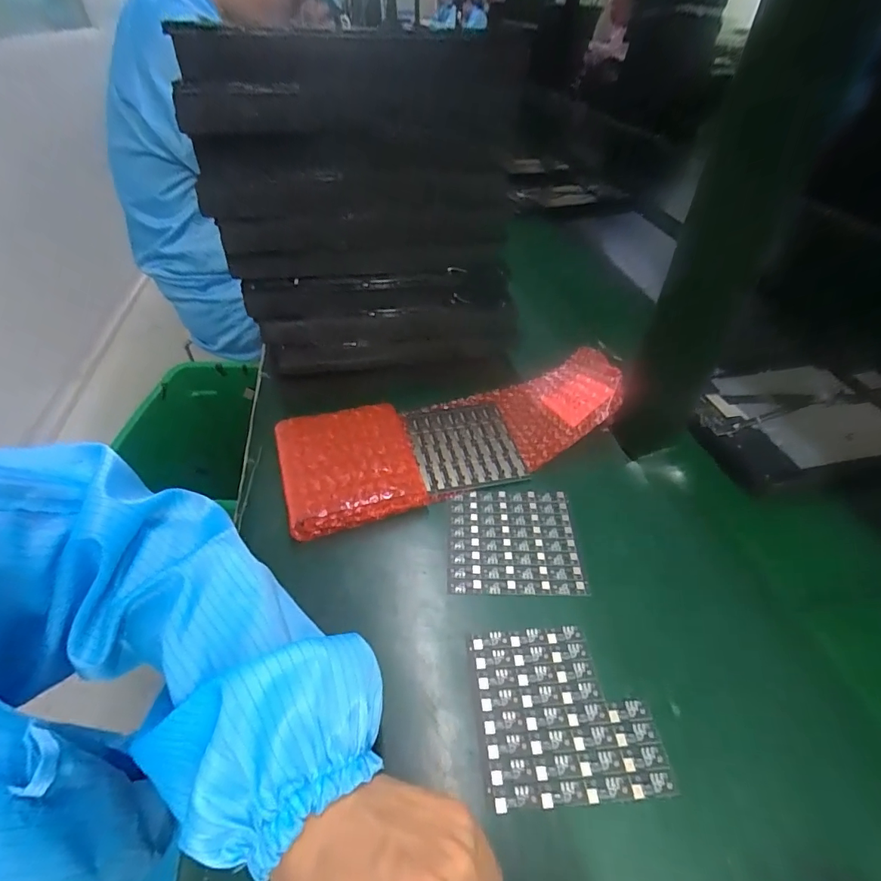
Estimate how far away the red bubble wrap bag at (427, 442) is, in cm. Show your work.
Opposite edges: (281, 484), (620, 403)
Real size ~ 32.9 cm
Apparent size = sqrt((620 - 281)**2 + (484 - 403)**2) = 349 px
Focal length ~ 460 px
Depth = focal length * real size / apparent size = 460 * 32.9 / 349 = 43.4 cm
